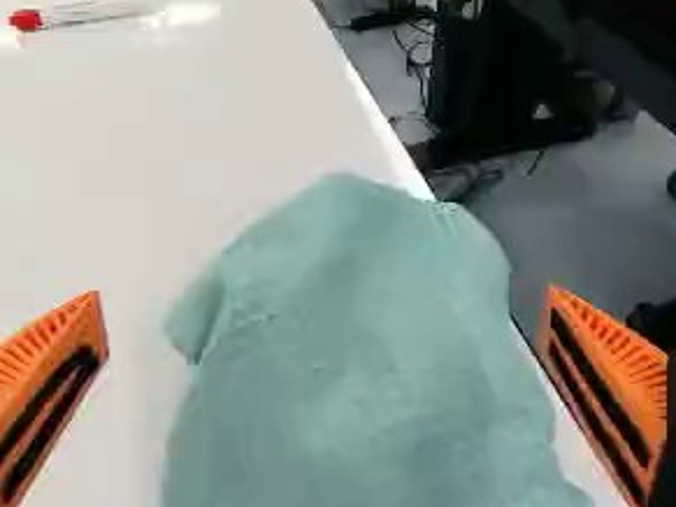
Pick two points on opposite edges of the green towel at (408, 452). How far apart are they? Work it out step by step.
True size ≈ 14.3 cm
Edge pixels: (171, 440), (554, 460)
Apparent size = √((554 - 171)² + (460 - 440)²) = 384 px
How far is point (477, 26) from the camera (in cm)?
135.4
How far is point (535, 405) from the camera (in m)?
0.210
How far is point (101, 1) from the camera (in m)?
0.554
